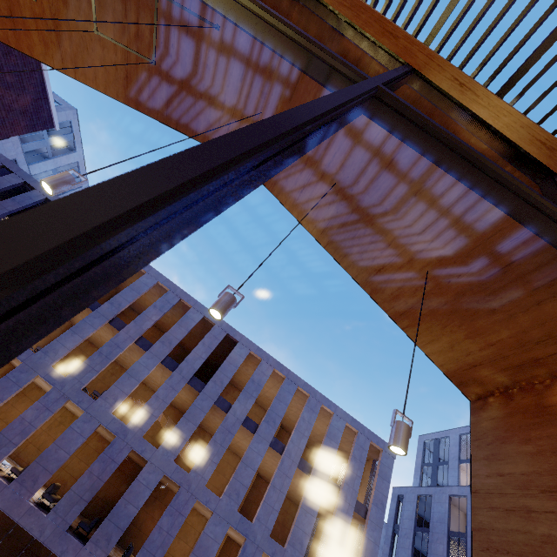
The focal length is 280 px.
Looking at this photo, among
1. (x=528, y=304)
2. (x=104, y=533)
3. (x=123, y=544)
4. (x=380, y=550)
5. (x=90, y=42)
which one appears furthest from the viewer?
(x=380, y=550)

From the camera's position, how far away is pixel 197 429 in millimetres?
21234

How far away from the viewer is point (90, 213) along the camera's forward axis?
18.7 inches

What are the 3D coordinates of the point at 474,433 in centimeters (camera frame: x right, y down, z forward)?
(299, 237, 425)

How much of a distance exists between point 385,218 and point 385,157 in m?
0.92

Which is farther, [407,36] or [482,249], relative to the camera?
[482,249]

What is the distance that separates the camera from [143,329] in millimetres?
17094

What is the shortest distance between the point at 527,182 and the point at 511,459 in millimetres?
3459

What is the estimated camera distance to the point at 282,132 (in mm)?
940

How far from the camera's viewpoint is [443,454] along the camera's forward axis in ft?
115

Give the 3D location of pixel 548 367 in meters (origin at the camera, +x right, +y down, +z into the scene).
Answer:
(3.65, 1.20, 3.76)

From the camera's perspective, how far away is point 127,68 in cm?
525

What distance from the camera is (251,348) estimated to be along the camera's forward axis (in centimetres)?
1908

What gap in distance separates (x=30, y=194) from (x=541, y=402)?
2704cm

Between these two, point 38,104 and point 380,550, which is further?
point 380,550

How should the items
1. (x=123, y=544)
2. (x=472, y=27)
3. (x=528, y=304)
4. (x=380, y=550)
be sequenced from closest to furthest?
(x=472, y=27) → (x=528, y=304) → (x=123, y=544) → (x=380, y=550)

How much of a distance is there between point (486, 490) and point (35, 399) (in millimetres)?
24774

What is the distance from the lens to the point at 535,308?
3604 mm

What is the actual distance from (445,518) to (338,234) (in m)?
33.5

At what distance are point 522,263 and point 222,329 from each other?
17443 millimetres

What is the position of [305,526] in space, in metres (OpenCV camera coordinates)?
(1.44, 12.96, 14.58)

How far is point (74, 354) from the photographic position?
20.9 m

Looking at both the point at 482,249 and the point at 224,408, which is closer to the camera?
the point at 482,249
